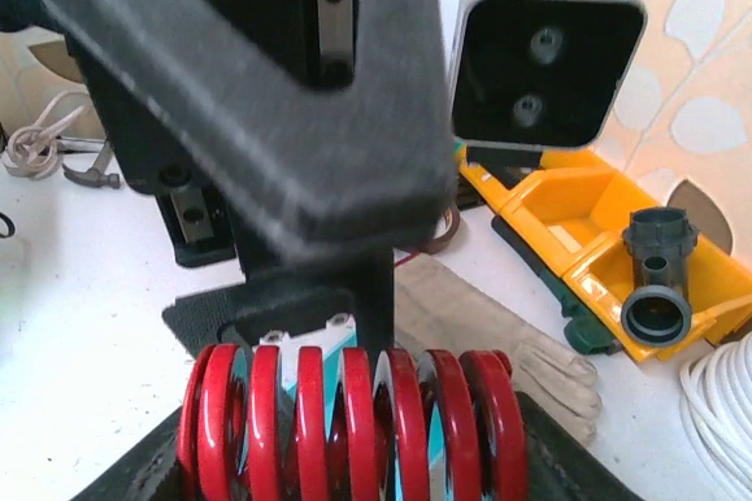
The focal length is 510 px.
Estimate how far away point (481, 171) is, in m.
0.676
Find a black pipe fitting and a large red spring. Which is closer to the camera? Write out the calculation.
Black pipe fitting: at (661, 238), depth ≈ 49.4 cm
Large red spring: at (330, 471), depth ≈ 8.2 cm
Compare the depths: 8.2 < 49.4
Answer: large red spring
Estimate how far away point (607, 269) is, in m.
0.556
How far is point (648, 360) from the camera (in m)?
0.525
